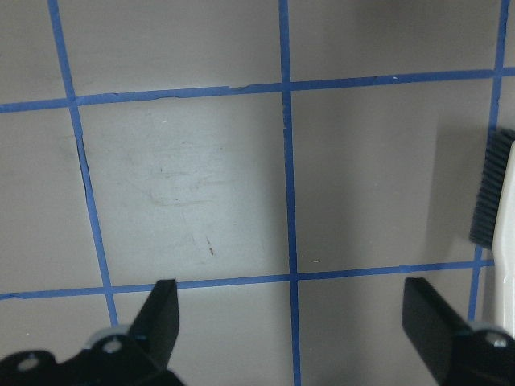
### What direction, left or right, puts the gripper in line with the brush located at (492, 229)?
right

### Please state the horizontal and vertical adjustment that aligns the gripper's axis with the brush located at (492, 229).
right: 26.9 cm; down: 7.2 cm

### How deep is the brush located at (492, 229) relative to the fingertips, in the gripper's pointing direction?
31.0 cm

